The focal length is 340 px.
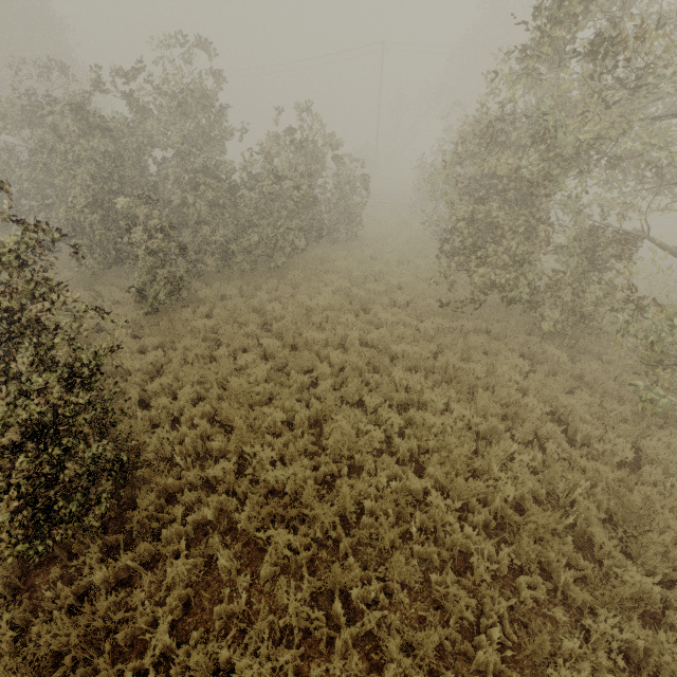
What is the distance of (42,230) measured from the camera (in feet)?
15.6

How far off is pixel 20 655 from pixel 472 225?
11.0 metres

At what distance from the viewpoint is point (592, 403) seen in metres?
7.18

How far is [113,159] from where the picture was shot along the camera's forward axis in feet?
32.1

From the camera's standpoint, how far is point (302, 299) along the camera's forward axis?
10789mm

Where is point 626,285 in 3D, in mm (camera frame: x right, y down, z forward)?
(6350, -1177, 7457)

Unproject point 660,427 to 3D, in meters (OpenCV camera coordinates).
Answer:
(6.52, 1.81, 6.85)

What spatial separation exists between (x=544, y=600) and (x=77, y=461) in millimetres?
6229

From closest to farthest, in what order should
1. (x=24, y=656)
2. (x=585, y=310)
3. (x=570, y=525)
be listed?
(x=24, y=656)
(x=570, y=525)
(x=585, y=310)

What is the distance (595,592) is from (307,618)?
3422mm

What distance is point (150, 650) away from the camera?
12.8 feet

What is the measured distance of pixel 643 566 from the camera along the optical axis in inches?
179

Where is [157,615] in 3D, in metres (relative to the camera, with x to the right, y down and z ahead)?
(-2.00, 3.06, 3.74)

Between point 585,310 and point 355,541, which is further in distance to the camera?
point 585,310

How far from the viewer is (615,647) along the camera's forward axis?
362cm

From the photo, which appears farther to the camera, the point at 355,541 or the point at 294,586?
the point at 355,541

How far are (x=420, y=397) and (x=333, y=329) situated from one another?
3486mm

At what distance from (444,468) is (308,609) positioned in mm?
2851

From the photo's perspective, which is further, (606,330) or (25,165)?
(25,165)

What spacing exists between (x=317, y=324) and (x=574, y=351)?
22.3 feet

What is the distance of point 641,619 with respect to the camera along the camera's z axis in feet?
13.6

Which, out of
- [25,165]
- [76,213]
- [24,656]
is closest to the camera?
[24,656]

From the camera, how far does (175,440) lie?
617 cm
